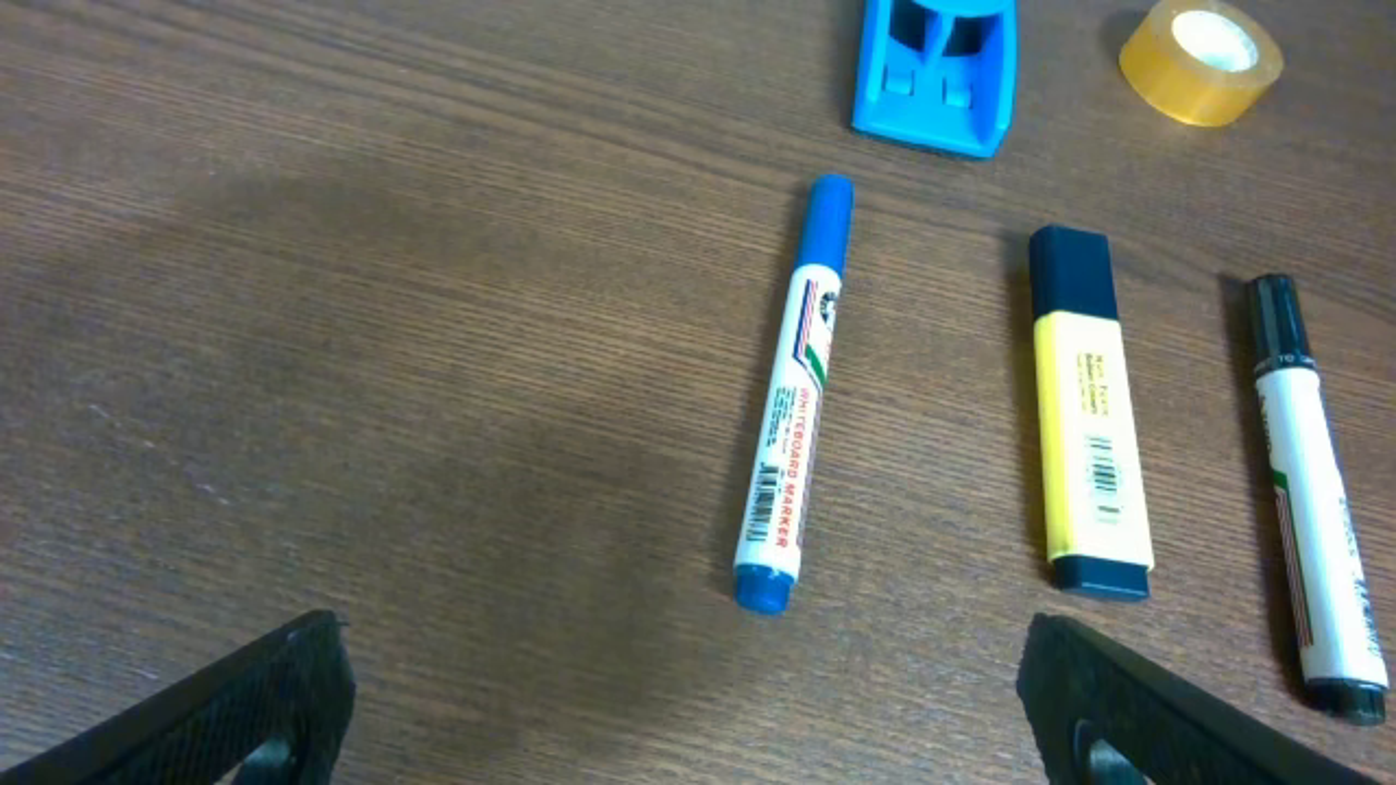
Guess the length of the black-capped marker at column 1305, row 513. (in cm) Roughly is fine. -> About 14cm
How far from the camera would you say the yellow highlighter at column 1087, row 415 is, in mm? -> About 198mm
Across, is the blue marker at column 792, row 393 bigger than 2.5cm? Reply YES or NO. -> NO
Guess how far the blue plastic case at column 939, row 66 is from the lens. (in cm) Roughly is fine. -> About 27cm
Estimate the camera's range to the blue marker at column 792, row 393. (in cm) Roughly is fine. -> About 19cm
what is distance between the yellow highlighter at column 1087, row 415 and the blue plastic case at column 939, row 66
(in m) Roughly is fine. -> About 0.15m
